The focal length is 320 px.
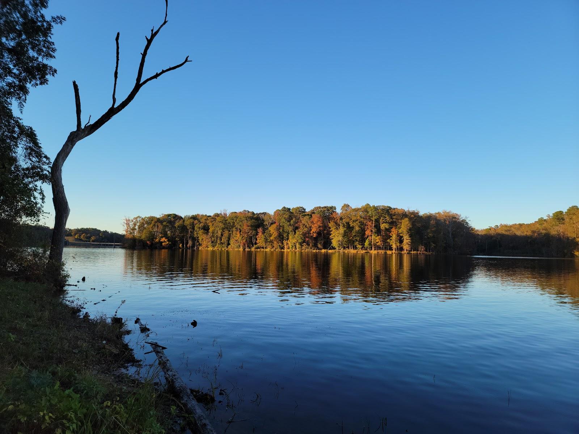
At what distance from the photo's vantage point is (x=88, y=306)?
773 inches

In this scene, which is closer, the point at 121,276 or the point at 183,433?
the point at 183,433

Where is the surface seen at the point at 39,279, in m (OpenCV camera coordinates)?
(-15.21, 3.77, 19.44)

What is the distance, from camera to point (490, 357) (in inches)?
476

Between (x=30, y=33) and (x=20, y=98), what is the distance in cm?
393

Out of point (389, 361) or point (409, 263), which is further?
point (409, 263)

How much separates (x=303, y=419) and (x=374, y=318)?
1156 cm

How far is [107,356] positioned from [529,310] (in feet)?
80.6

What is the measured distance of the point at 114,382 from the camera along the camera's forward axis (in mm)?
7242

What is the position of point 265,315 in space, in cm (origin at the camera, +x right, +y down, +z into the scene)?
(-139, 569, 1845)

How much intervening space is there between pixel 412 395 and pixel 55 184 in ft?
65.8

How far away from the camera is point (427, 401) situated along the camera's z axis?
8398 mm

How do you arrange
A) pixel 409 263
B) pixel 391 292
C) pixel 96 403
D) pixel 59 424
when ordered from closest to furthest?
1. pixel 59 424
2. pixel 96 403
3. pixel 391 292
4. pixel 409 263

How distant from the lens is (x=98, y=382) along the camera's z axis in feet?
20.5

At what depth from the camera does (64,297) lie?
20.2m

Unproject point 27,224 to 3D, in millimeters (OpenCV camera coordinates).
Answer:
(-16225, 482, 19812)

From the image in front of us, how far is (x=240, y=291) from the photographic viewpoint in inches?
1079

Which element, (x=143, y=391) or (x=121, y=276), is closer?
(x=143, y=391)

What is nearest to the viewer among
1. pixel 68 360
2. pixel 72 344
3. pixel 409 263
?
pixel 68 360

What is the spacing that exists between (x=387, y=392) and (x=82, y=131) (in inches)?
709

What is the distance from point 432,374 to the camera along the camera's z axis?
33.7ft

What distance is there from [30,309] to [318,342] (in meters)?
11.1

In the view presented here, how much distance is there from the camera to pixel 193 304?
840 inches
